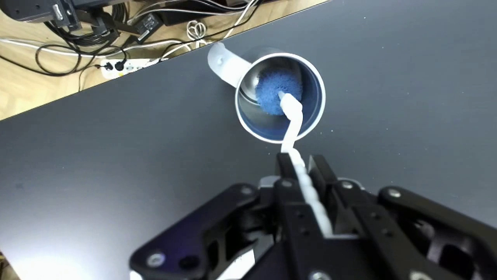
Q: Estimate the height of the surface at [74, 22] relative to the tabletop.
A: approx. 7 cm
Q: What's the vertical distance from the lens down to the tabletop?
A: approx. 50 cm
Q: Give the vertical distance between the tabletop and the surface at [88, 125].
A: approx. 0 cm
